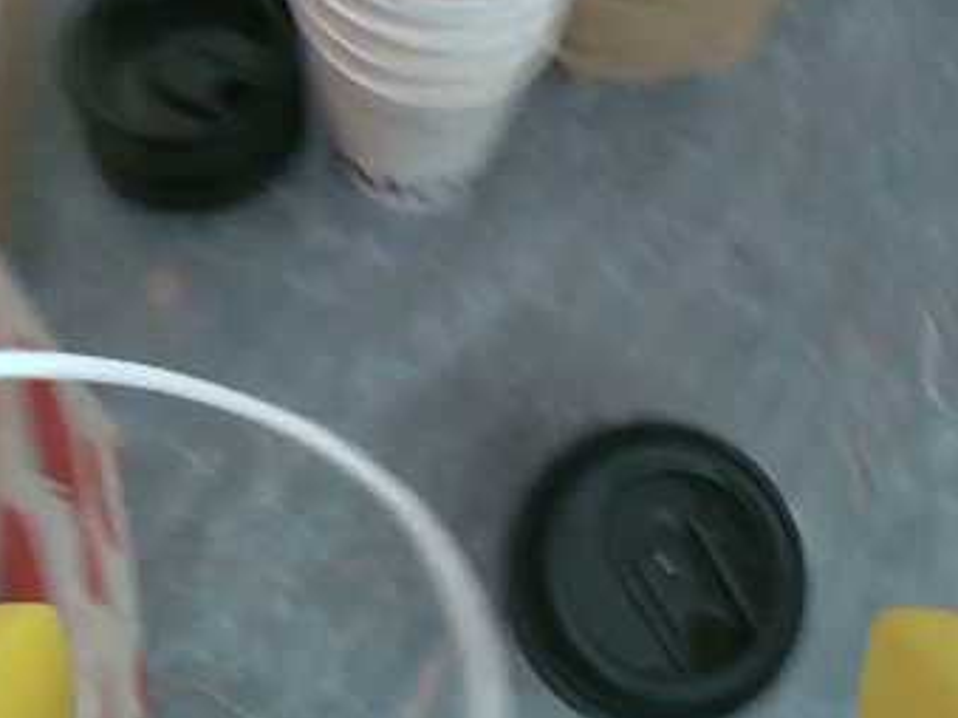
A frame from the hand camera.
Input: Would turning the camera right reduce the error in centring the takeout coffee at (657, 575)?
Output: yes
Input: Suppose two copies of the takeout coffee at (657, 575) slid sideways at the same speed in opposite directions. Which way, right or left, is the one that exits the photo first going?
Output: right
Input: If you slide a card upward over the picture from the bottom, which of the takeout coffee at (657, 575) or the bag handle at (298, 414) disappears later?
Output: the bag handle
Input: Placing a thin print of this photo face up on a lightbox and looking down, which side would the bag handle at (298, 414) appear on: left or right?
Output: left
